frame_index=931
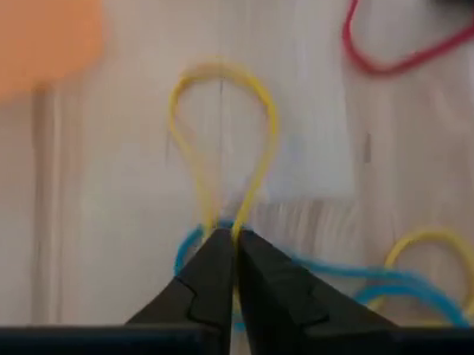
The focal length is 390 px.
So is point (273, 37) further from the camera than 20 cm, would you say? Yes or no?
No
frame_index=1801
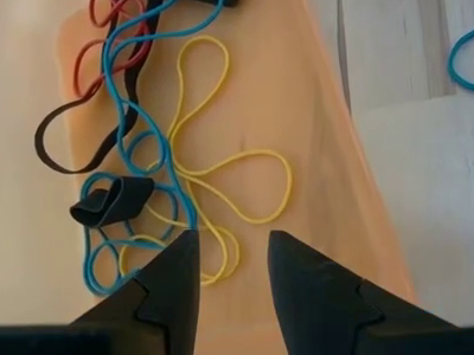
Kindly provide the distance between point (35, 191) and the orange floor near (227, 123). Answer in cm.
About 15.3 cm, straight-line.
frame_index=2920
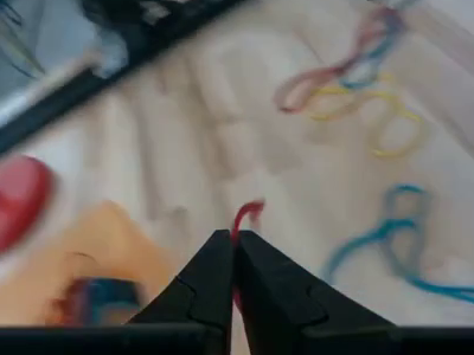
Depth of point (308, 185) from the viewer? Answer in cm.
32.6 cm or so.
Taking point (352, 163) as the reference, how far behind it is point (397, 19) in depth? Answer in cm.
About 6.7 cm further away.
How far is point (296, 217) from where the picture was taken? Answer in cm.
Close to 31.3 cm.
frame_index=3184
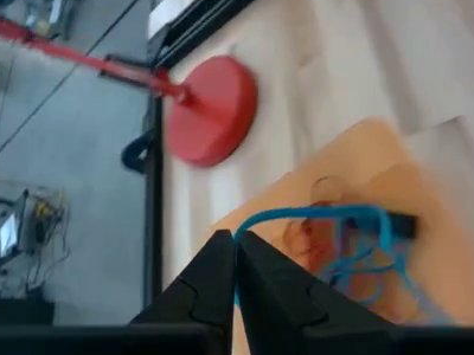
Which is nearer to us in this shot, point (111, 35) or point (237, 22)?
Point (237, 22) is nearer.
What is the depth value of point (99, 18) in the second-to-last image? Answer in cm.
I'd estimate 48.7 cm.
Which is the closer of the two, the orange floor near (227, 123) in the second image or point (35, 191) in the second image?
Looks like the orange floor near (227, 123) in the second image.
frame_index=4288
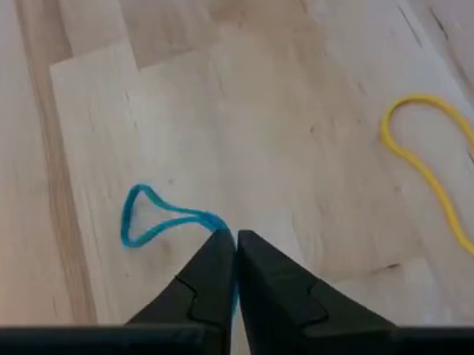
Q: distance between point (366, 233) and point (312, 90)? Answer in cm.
Roughly 6.8 cm in a straight line.
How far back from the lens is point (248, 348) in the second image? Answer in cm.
That's 19.3 cm.
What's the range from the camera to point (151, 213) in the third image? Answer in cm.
The depth is 38.3 cm.
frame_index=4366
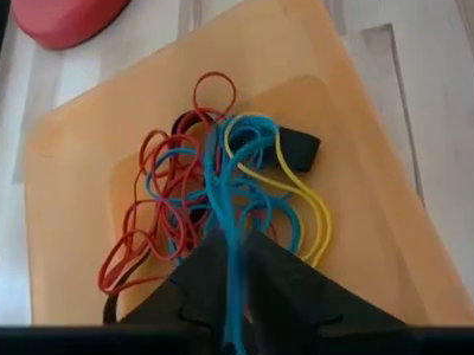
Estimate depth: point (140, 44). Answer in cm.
I'd estimate 30.4 cm.
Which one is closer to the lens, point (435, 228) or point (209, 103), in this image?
The nearer one is point (435, 228).
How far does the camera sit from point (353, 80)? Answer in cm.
That's 23.2 cm.
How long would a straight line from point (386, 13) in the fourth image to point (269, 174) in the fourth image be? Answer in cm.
Around 18.9 cm.
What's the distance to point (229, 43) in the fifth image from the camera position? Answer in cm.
Maybe 18.9 cm.
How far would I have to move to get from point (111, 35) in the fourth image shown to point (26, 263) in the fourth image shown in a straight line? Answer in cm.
Best guess: 194.2 cm.
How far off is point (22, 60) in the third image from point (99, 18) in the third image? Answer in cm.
Looks like 322.1 cm.
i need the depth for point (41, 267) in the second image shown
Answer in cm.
Approximately 25.1 cm.
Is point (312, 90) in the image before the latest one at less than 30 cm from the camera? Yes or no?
Yes
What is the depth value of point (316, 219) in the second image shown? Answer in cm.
Around 19.0 cm.
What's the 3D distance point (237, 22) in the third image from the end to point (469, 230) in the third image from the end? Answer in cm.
Around 38.5 cm, point to point.
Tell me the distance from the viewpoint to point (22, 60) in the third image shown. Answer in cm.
Close to 312.5 cm.
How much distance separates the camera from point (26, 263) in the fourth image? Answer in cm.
Depth: 290.9 cm.
